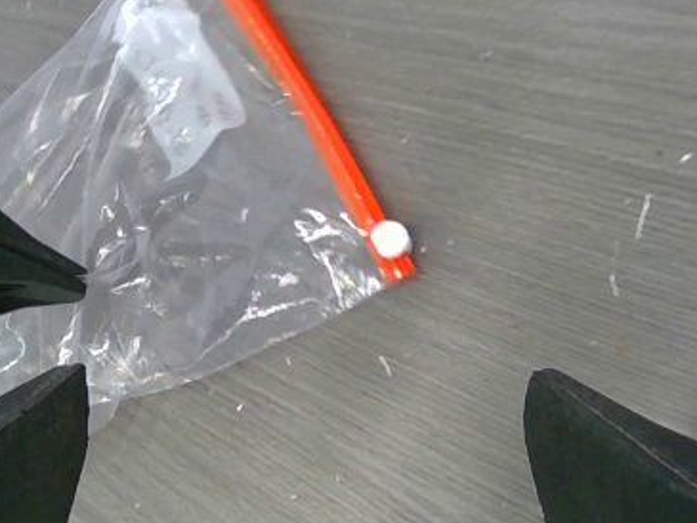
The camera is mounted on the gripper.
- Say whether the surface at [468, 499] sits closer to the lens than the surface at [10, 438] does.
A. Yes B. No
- B
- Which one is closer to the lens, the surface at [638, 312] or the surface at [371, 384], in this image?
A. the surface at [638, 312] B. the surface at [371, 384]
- A
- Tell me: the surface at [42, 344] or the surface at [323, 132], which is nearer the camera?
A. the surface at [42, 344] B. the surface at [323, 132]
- B
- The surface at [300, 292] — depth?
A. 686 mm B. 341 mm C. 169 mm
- B
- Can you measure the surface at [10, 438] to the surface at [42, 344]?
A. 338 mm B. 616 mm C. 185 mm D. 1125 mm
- A
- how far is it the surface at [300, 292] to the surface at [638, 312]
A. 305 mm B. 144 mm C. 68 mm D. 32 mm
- B
